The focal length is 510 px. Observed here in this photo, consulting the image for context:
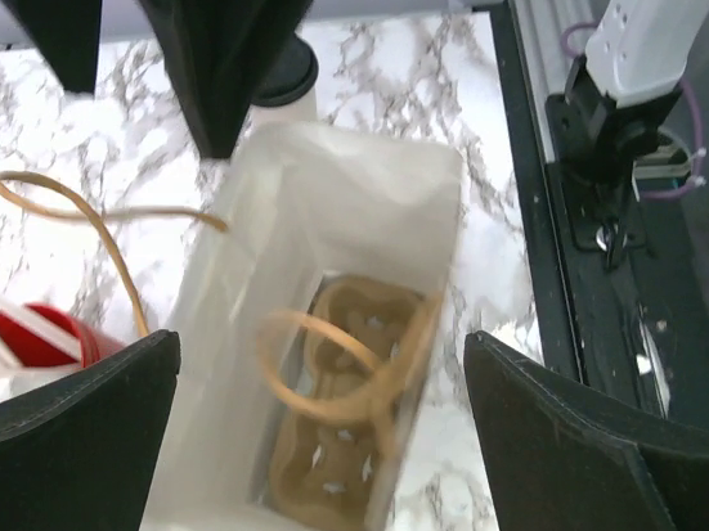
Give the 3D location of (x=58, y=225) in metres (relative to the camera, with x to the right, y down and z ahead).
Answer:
(-0.346, -0.047, 0.578)

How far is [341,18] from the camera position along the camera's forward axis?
0.701 metres

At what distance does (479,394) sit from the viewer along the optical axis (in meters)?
0.137

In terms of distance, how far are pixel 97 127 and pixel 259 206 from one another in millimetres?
432

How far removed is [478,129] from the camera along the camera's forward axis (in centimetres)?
59.0

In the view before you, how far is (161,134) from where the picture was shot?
2.036 ft

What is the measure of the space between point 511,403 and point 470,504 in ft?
1.228

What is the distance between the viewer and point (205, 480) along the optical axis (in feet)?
1.062

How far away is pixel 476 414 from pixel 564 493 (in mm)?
54

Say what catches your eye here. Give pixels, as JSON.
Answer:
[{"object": "floppy handle", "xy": [270, 352]}]

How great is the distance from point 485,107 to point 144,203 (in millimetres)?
416

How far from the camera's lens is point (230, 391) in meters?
0.340

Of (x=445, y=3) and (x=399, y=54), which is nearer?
(x=399, y=54)

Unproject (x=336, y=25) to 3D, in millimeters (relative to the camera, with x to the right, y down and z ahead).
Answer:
(-24, -319, 675)

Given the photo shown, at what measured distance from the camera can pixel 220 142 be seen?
0.671 feet

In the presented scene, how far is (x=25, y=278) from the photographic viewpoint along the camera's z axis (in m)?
0.552

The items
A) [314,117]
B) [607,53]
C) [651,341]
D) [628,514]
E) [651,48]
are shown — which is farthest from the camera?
[314,117]

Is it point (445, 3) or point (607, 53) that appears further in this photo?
point (445, 3)
